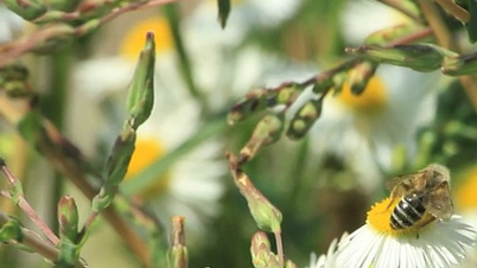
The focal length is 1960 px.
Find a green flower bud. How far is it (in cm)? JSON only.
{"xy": [405, 56], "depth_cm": 23.2}
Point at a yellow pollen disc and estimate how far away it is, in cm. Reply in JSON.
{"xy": [385, 218], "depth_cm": 25.4}
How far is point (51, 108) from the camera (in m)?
0.39
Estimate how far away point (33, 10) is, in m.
0.24
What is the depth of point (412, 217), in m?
0.25
